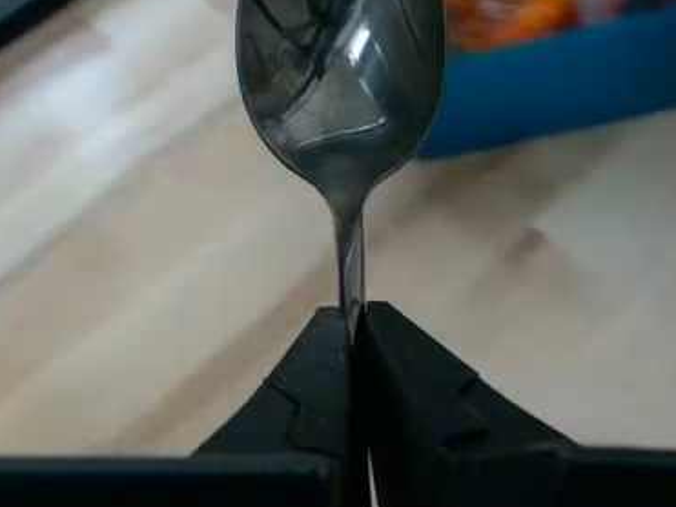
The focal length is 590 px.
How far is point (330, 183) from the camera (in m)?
0.117
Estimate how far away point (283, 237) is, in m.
0.246
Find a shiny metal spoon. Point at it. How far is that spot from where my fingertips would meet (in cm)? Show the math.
Where the fingertips would meet: pixel (345, 329), depth ≈ 11.0 cm
Shiny metal spoon: pixel (341, 0), depth ≈ 11.0 cm
Ahead = object depth − fingertip depth = 11.0 − 11.0 = 0.0 cm
Right of the fingertips ≈ -0.1 cm
Down from the fingertips ≈ -6.1 cm
Straight-line distance = √(ahead² + right² + down²) = √(0.0² + (-0.1)² + (-6.1)²) = 6.1 cm
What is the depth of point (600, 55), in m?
0.204
